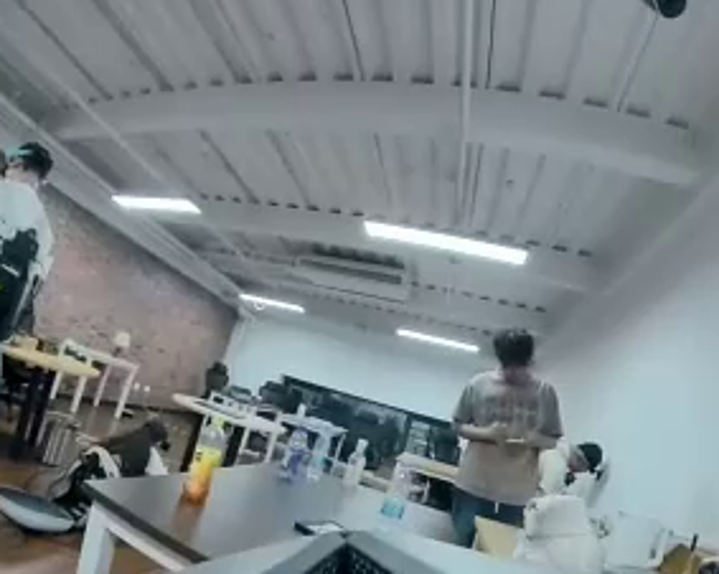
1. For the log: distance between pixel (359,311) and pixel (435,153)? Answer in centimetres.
289.9 cm.
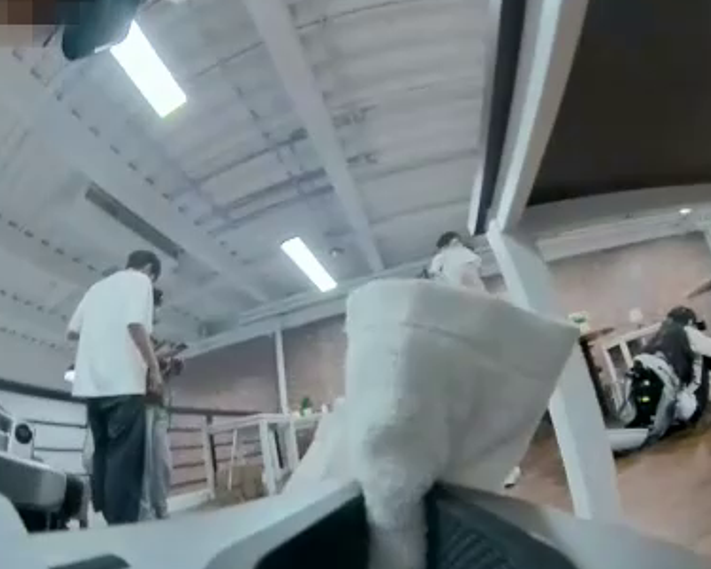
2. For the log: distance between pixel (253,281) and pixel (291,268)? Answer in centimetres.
61.5 cm.
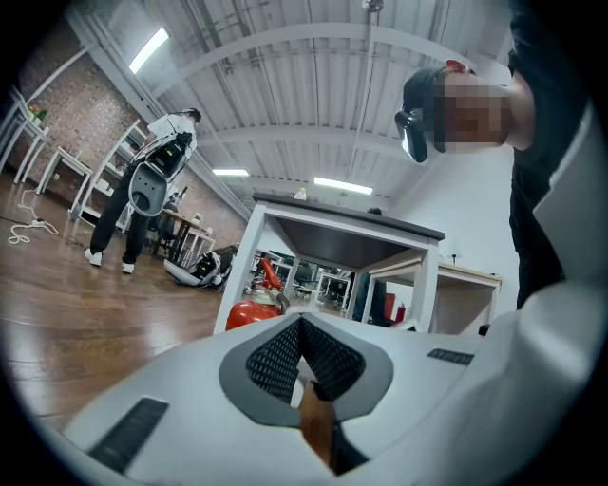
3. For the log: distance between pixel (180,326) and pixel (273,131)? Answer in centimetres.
310.7 cm.
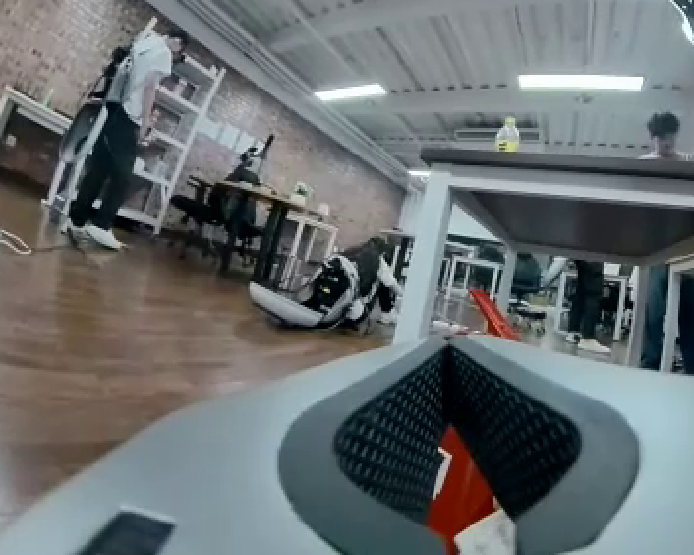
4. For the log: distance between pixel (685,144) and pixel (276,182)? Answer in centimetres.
605.5 cm.
